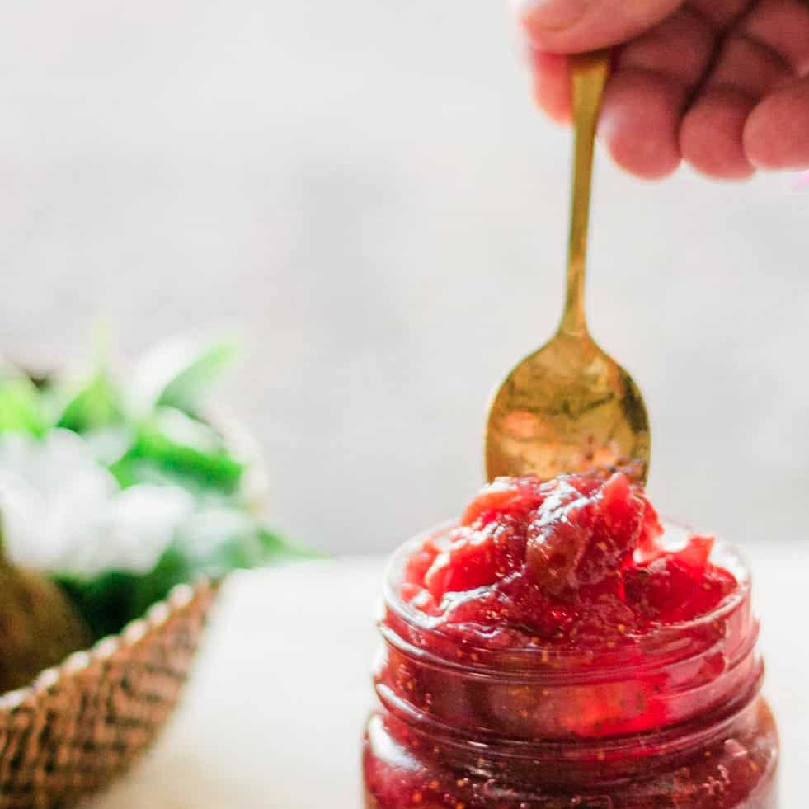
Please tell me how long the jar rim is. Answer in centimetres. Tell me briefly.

6 cm end to end.

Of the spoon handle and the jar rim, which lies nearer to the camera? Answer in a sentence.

The jar rim is closer to the camera.

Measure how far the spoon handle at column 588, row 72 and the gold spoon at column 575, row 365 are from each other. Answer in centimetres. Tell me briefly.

Roughly 7 cm.

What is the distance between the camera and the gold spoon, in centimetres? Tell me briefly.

About 49 cm from the camera.

